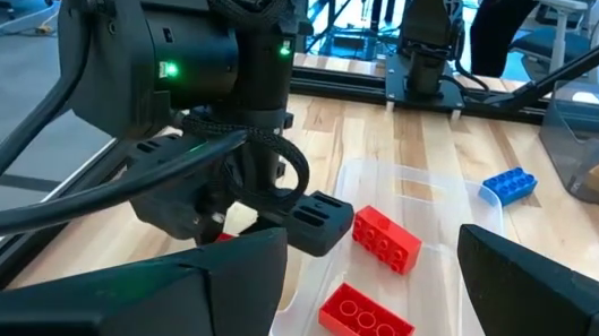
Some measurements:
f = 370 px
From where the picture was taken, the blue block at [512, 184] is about 43.4 cm away.
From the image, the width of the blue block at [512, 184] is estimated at 3.6 cm.
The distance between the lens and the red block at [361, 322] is 27.4 cm.
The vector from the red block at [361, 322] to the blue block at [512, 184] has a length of 26.7 cm.
